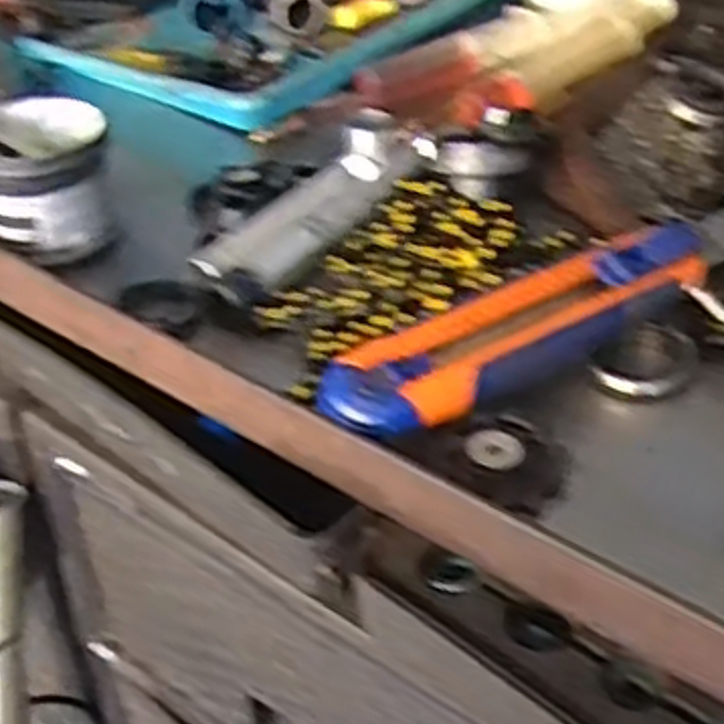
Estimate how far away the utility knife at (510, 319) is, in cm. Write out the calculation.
Opposite edges: (327, 417), (704, 255)
Actual size across the view ≈ 13.4 cm
Size in the image = √((704 - 327)² + (417 - 255)²) = 410 px
Focal length ≈ 1190 px
Distance = focal length × actual size / size in the image = 1190 × 13.4 / 410 = 38.9 cm
